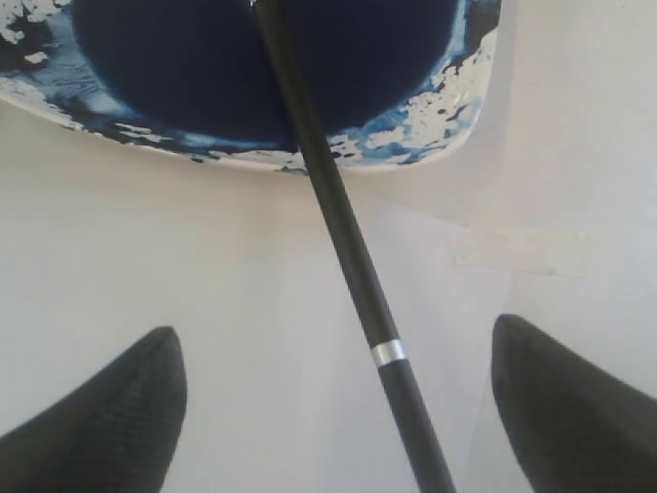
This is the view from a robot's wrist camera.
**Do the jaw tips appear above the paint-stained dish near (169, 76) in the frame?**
No

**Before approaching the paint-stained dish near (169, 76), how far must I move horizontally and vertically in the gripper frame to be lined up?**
Left: 74 mm, up: 55 mm

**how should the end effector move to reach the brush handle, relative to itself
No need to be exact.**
Right: 19 mm, down: 17 mm, forward: 15 mm

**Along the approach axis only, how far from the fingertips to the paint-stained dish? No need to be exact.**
151 mm

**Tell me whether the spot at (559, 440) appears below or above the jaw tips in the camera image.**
Below

